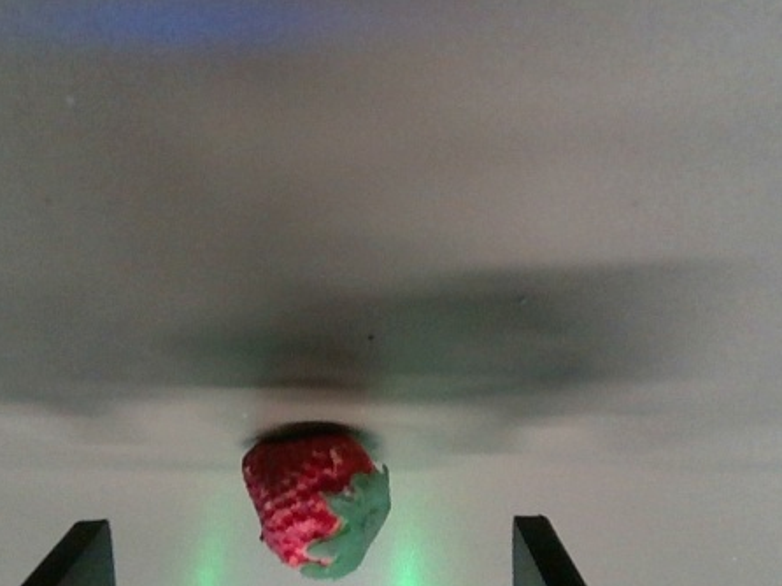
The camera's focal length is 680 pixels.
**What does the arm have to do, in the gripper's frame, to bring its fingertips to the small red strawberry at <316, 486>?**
Right: 0.1 centimeters, then up: 1.5 centimeters, then back: 1.2 centimeters

